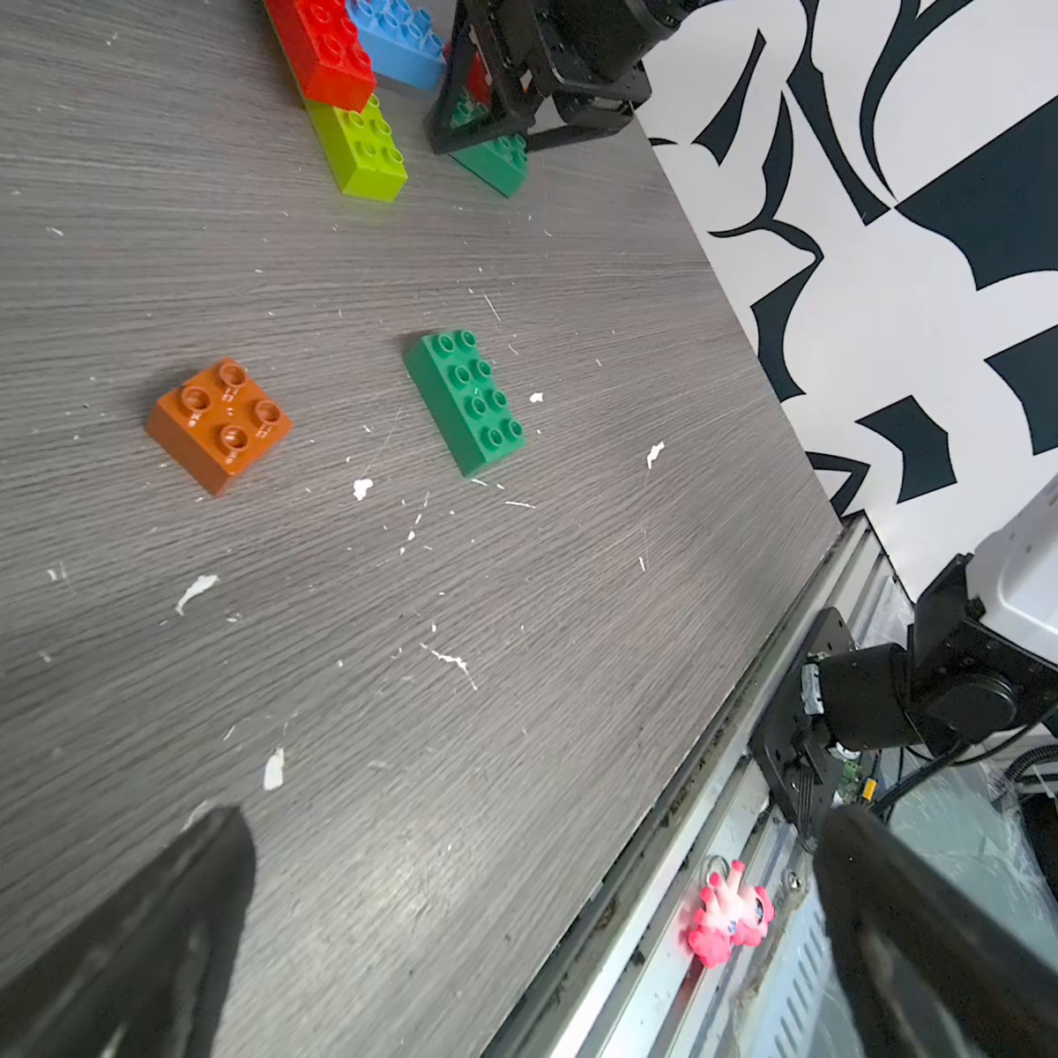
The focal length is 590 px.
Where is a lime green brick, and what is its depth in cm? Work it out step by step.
Position in the image: (363, 156)
Edges: (327, 160), (391, 133)
Apparent span = sqrt((391 - 327)**2 + (160 - 133)**2) = 69 px
True span ~ 3.7 cm
Distance from the camera = focal length * true span / apparent span = 590 * 3.7 / 69 = 31.6 cm
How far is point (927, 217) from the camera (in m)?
0.582
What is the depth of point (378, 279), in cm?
30.3
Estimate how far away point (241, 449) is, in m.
0.200
